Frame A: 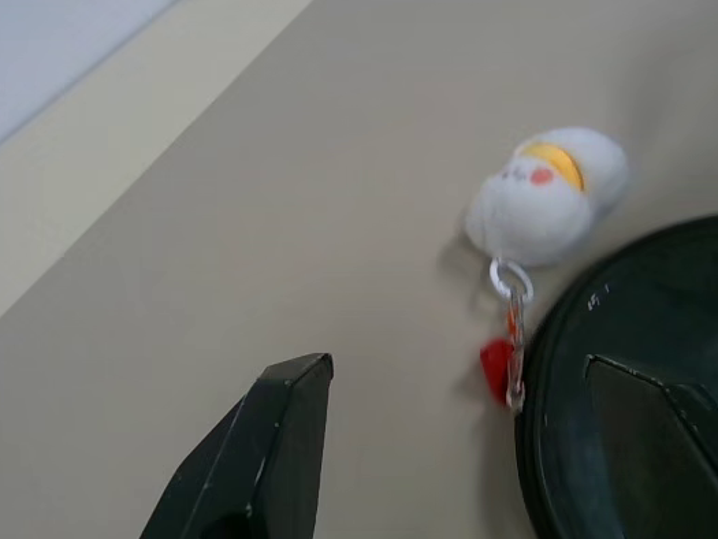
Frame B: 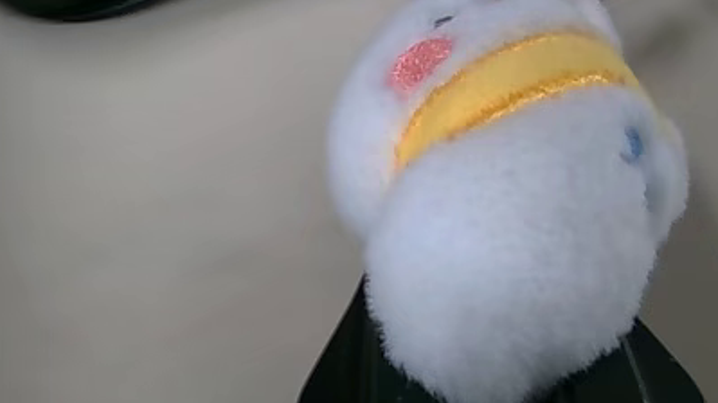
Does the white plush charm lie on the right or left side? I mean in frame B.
right
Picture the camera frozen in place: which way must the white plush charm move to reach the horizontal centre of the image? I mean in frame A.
left
